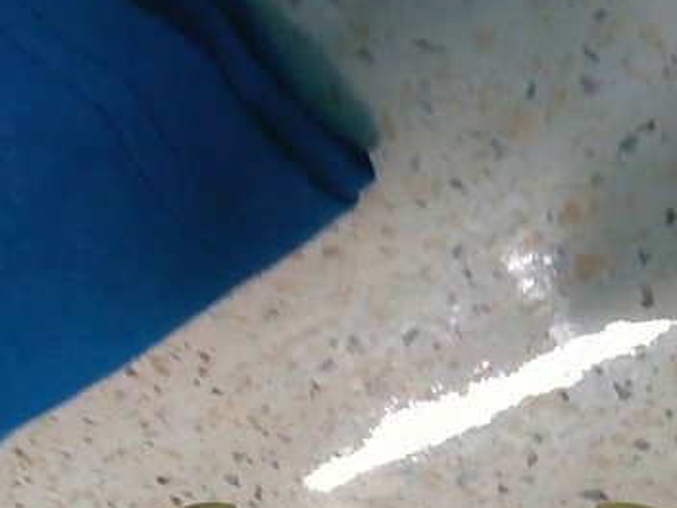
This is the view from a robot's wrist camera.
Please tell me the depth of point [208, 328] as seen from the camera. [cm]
approximately 12.7 cm
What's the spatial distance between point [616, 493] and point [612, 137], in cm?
approximately 6.4 cm
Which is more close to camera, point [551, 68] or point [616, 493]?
point [551, 68]
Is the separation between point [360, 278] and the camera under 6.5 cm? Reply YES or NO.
NO
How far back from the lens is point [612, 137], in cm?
approximately 9.8 cm
